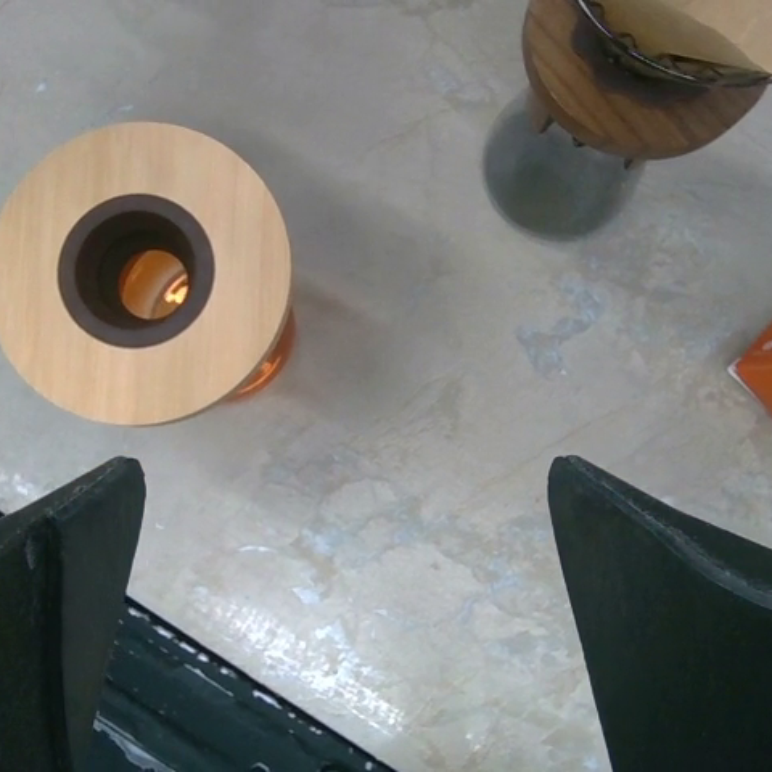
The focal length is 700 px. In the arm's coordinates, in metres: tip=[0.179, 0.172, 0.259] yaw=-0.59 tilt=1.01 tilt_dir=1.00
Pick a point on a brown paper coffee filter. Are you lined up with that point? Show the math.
Brown paper coffee filter: pixel (767, 36)
Where the gripper would land if lowered vertically: (365, 475)
Gap right in the image ~ 0.120 m
Gap up in the image ~ 0.124 m
Image right, in the arm's axes = (cos(yaw), sin(yaw)) = (cos(-0.59), sin(-0.59)) = (0.831, -0.556)
Image up, in the arm's axes = (-sin(yaw), cos(yaw)) = (0.556, 0.831)
Move = gap right * image right + gap up * image up = 0.120 * (0.831, -0.556) + 0.124 * (0.556, 0.831) = (0.169, 0.036) m
New position = tip + move = (0.179, 0.172) + (0.169, 0.036) = (0.348, 0.208) m
Length of the move = sqrt(0.169**2 + 0.036**2) = 0.173 m
Lined up (within 0.02 m)? 0.173 >= 0.02, so no
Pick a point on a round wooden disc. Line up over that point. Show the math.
Round wooden disc: pixel (132, 386)
Where the gripper would land if lowered vertically: (365, 475)
Gap right in the image ~ -0.086 m
Gap up in the image ~ 0.033 m
Image right, in the arm's axes = (cos(yaw), sin(yaw)) = (cos(-0.59), sin(-0.59)) = (0.831, -0.556)
Image up, in the arm's axes = (-sin(yaw), cos(yaw)) = (0.556, 0.831)
Move = gap right * image right + gap up * image up = -0.086 * (0.831, -0.556) + 0.033 * (0.556, 0.831) = (-0.053, 0.075) m
New position = tip + move = (0.179, 0.172) + (-0.053, 0.075) = (0.126, 0.247) m
Length of the move = sqrt((-0.053)**2 + 0.075**2) = 0.092 m
Lined up before the move (within 0.02 m)? 0.092 >= 0.02, so no
